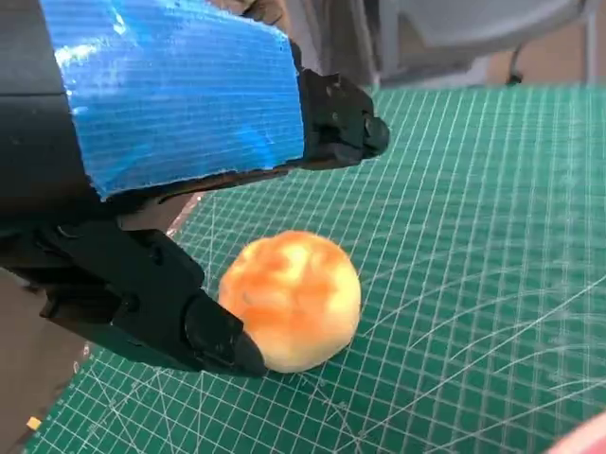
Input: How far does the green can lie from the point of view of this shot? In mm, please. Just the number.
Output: Not in the image
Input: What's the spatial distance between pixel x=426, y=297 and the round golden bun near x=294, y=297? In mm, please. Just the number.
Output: 79
